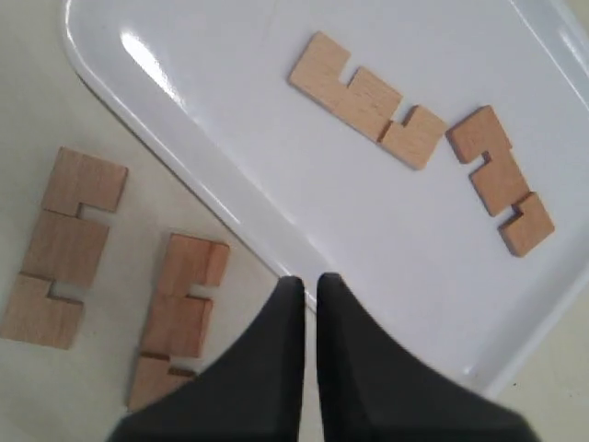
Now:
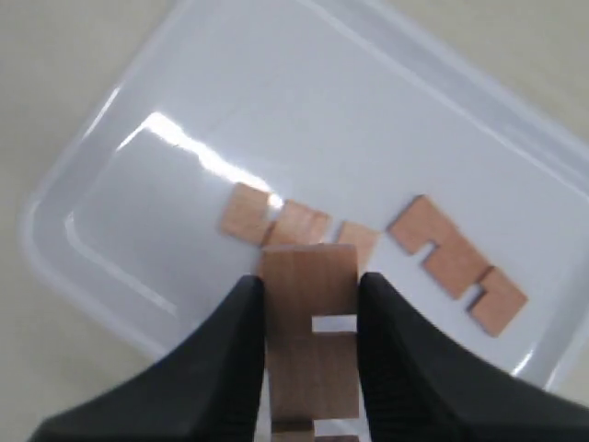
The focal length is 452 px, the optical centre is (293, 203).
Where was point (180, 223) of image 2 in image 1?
[249, 60]
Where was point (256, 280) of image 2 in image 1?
on the gripper
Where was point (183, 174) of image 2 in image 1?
[263, 5]
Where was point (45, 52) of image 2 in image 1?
out of view
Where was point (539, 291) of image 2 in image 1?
[560, 227]
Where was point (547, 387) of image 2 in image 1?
[549, 312]
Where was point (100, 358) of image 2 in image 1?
[127, 185]
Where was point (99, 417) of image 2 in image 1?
on the gripper
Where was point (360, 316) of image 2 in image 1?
on the gripper
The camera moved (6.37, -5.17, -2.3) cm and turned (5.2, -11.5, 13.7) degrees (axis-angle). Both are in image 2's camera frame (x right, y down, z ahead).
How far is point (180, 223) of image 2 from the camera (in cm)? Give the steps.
In image 1: (249, 60)
Lens distortion: small
Corrected for the turn = (249, 60) rotated by (-5.2, 11.5, -13.7) degrees = (312, 108)
Disparity in x = 312 - 180 = 132 px
Pixels from centre = 312 - 293 = 19 px
Depth = (focal length * move right - pixels from centre * move ahead) / disparity = (452 * 6.37 - 19 * (-2.3)) / 132 = (2879.24 - (-43.7)) / 132 = 2922.94 / 132 = 22.1 cm
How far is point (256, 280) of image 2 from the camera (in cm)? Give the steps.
In image 1: it moves with the camera, so can't triangulate
Estimated depth ~ 11.4 cm
